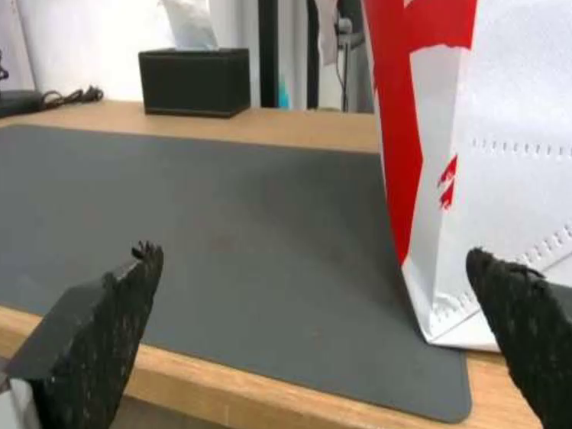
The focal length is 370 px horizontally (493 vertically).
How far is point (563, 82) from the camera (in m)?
0.18
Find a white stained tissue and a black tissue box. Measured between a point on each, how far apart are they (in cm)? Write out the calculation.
White stained tissue: at (186, 9), depth ≈ 72.5 cm
Black tissue box: at (184, 82), depth ≈ 76.1 cm
Offset across the image ≈ 9.6 cm
Depth offset = 76.1 - 72.5 = 3.6 cm
Straight-line distance = √(offset across the image² + depth offset²) = √(9.6² + 3.6²) = 10.3 cm
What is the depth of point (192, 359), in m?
0.24
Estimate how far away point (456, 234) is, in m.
0.21
